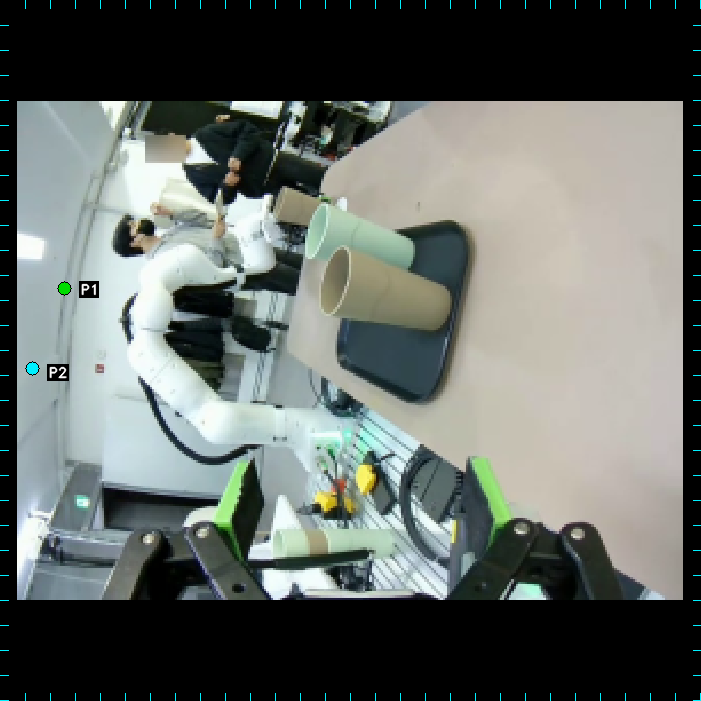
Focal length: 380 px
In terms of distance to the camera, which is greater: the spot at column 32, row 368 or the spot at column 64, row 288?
The spot at column 64, row 288 is the more distant one.
